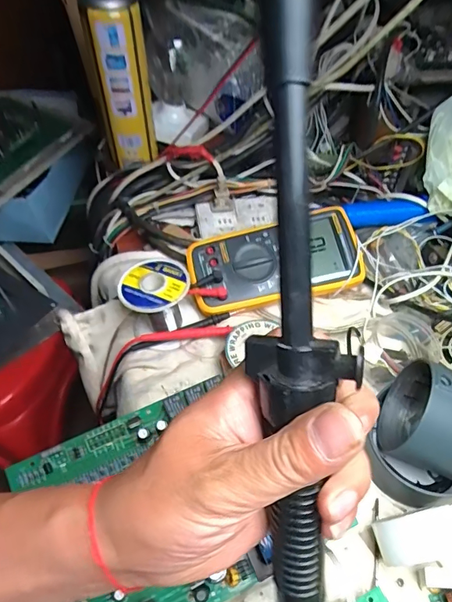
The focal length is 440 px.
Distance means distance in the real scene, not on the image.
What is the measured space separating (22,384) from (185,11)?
0.545 meters

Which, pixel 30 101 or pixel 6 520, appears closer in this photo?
pixel 6 520

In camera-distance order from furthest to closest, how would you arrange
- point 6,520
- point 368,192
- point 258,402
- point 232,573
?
point 368,192 > point 232,573 > point 6,520 > point 258,402

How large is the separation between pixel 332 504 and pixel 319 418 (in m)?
0.049

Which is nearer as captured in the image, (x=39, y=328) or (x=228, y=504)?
(x=228, y=504)

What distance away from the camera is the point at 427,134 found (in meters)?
0.538

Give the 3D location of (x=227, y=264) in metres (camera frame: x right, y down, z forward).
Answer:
(0.003, -0.035, 0.459)

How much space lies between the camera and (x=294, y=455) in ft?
0.495

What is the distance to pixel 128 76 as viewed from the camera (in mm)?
557

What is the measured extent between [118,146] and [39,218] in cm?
22.7

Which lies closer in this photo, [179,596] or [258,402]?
[258,402]

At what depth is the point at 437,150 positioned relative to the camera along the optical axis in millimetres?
512

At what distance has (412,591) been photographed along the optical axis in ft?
0.984

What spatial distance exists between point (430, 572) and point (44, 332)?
596 millimetres

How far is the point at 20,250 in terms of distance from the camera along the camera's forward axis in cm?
82.8

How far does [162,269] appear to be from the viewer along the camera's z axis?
424 millimetres

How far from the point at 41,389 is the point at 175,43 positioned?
518 mm

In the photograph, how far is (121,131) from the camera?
1.992ft

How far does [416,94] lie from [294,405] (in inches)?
20.75

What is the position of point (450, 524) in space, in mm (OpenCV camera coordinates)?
(187, 186, 330)

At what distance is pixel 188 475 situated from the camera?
0.544ft

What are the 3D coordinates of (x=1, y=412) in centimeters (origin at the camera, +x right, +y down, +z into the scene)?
(-31.9, 16.4, 64.3)

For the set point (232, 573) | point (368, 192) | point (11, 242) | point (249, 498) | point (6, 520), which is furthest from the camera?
point (11, 242)
